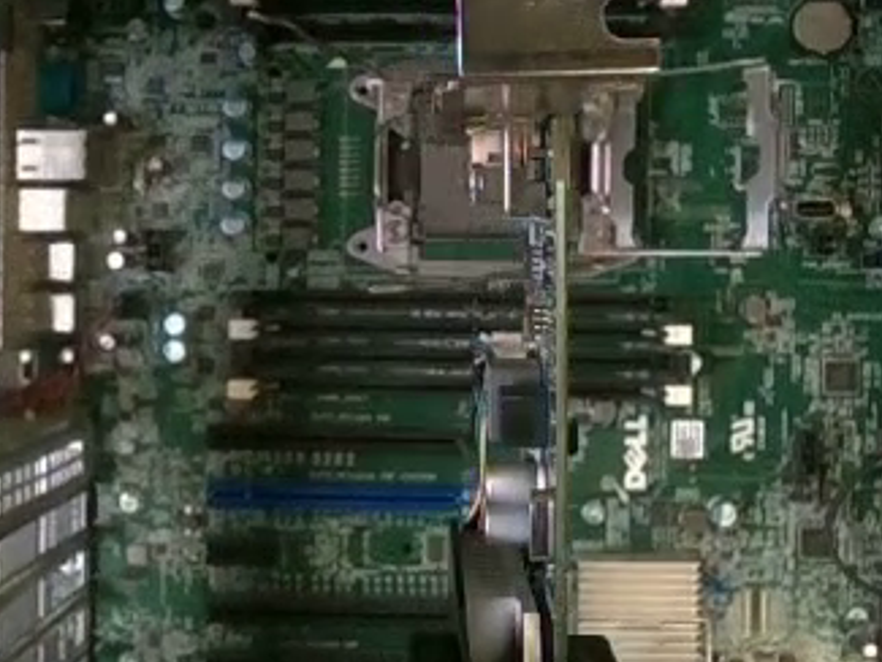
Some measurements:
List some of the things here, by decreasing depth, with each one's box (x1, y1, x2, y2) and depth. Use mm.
black memory slot: [204, 529, 282, 570], 383 mm
black memory slot: [206, 423, 464, 456], 383 mm
black memory slot: [206, 591, 450, 624], 383 mm
black memory slot: [258, 364, 475, 396], 380 mm
black memory slot: [233, 328, 475, 364], 379 mm
black memory slot: [242, 285, 668, 315], 378 mm
blue expansion slot: [206, 478, 472, 518], 376 mm

